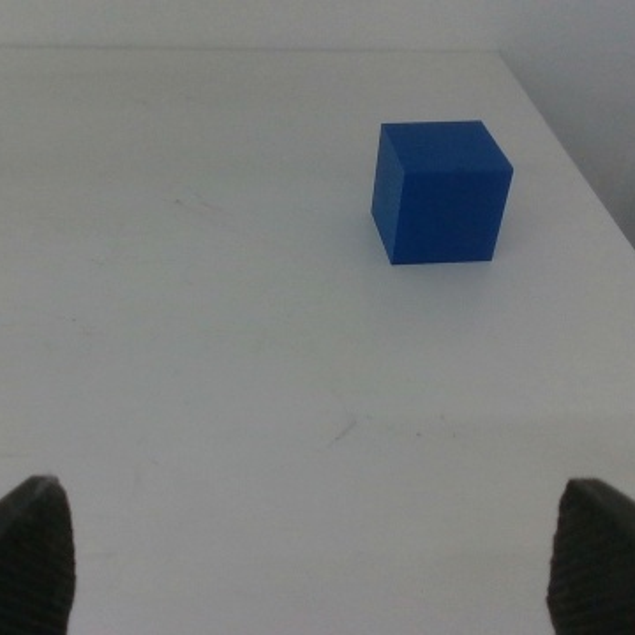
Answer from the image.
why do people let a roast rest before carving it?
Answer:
resting lets the juices settle back into the meat so fewer run out when it's cut.
Estimate the left/right move needed to align the gripper with the blue cube at column 443, row 191. In centimeters, please.
Answer:
Right by 7cm.
Given the gripper's current pointing direction, how far ahead of the fingertips is the blue cube at column 443, row 191 (centimeters)?
Answer:
~26cm.
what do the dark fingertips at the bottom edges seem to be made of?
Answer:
they look like ridged black rubber or soft plastic.
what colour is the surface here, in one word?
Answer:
white
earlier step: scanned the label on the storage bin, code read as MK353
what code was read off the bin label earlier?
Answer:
MK353
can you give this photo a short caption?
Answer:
a lone block between gripper fingers
